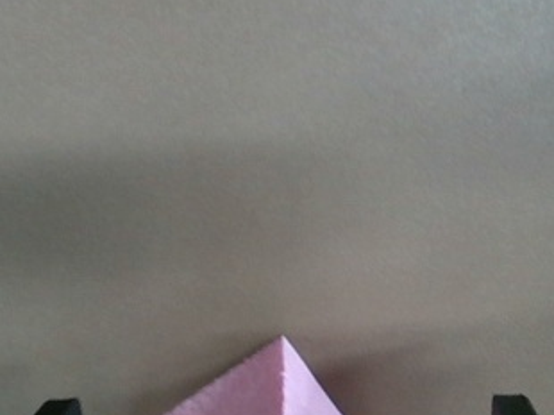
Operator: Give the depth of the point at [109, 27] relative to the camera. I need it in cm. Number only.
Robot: 18.1
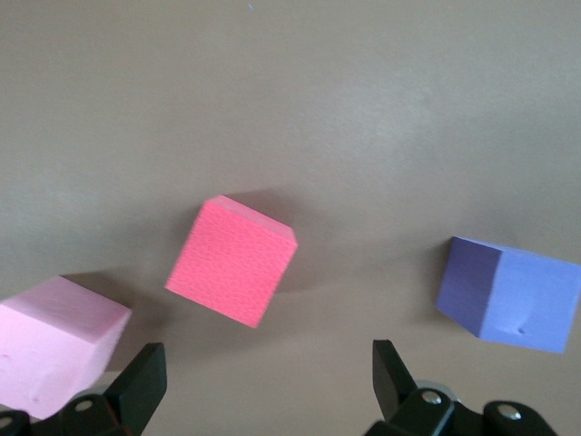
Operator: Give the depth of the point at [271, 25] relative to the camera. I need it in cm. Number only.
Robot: 25.4
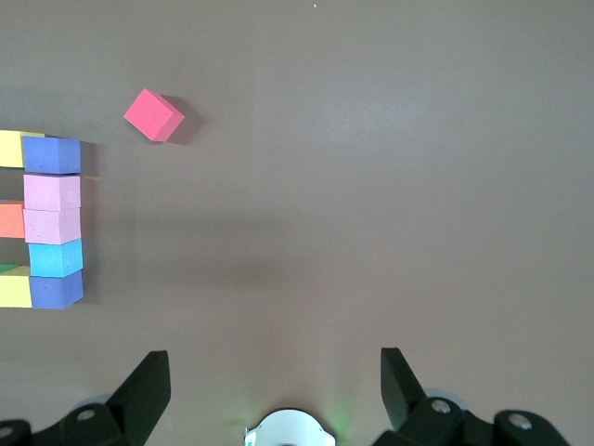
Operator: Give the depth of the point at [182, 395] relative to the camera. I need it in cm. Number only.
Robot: 74.9
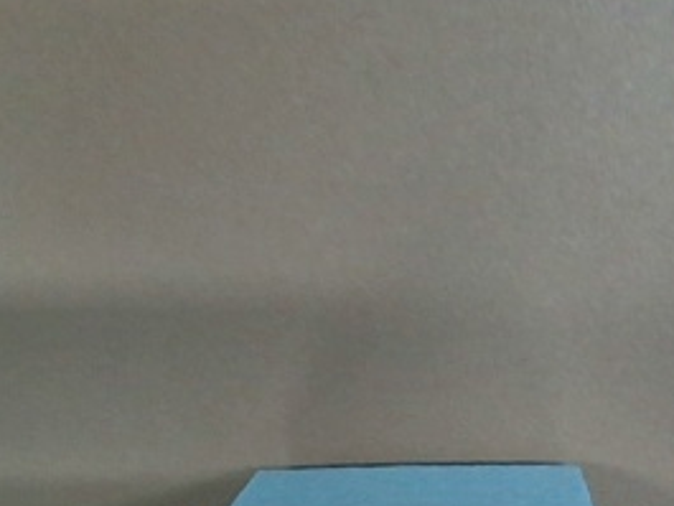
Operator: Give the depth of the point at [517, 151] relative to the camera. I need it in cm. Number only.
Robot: 17.8
